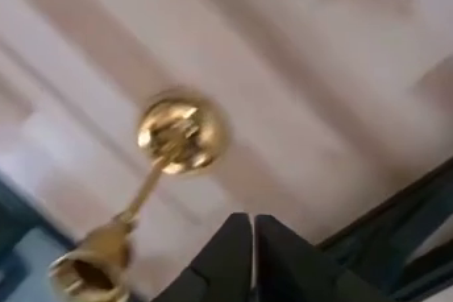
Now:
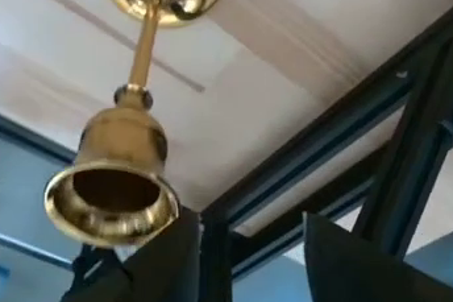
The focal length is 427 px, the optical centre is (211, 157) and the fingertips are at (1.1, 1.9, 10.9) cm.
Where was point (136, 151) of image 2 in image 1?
[109, 257]
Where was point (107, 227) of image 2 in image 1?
[84, 297]
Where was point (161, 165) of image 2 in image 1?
[120, 271]
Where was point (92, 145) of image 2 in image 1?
[88, 246]
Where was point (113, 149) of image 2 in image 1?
[98, 252]
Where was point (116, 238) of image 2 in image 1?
out of view
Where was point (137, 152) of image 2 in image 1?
[109, 258]
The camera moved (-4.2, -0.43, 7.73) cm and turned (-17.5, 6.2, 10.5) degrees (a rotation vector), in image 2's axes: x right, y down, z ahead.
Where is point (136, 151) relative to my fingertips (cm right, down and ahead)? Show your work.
In image 1: (109, 257)
Lens distortion: small
With the camera's turn undone = (109, 257) rotated by (17.5, -6.2, -10.5) degrees = (71, 147)
Disparity in x = 71 - 136 = -65 px
Pixels from centre = 71 - 211 = -140 px
Depth = (focal length * move right - pixels from centre * move ahead) / disparity = (427 * (-4.2) - (-140) * 7.73) / (-65) = (-1793.4 - (-1082.2)) / (-65) = -711.2 / (-65) = 10.9 cm
Right of the camera = (x - centre x) * depth / focal length = (136 - 211) * 10.9 / 427 = -1.9 cm
Down from the camera = (y - centre y) * depth / focal length = (151 - 157) * 10.9 / 427 = -0.2 cm
Offset = (right, down, depth) - fingertips = (-1.9, -0.2, 10.9) - (1.1, 1.9, 10.9) = (-3.0, -2.1, 0.0) cm
If I closed now, would that point be between the fingertips? no
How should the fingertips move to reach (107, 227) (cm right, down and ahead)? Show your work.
In image 1: (84, 297)
Lens distortion: small
With the camera's turn undone = (84, 297) rotated by (17.5, -6.2, -10.5) degrees = (57, 189)
Disparity in x = 57 - 107 = -50 px
Pixels from centre = 57 - 211 = -154 px
Depth = (focal length * move right - pixels from centre * move ahead) / disparity = (427 * (-4.2) - (-154) * 7.73) / (-50) = (-1793.4 - (-1190.42)) / (-50) = -602.98 / (-50) = 12.1 cm
Right of the camera = (x - centre x) * depth / focal length = (107 - 211) * 12.1 / 427 = -2.9 cm
Down from the camera = (y - centre y) * depth / focal length = (227 - 157) * 12.1 / 427 = 2.0 cm
Offset = (right, down, depth) - fingertips = (-2.9, 2.0, 12.1) - (1.1, 1.9, 10.9) = (-4.0, 0.1, 1.2) cm
If I closed now, would that point be between the fingertips? maybe
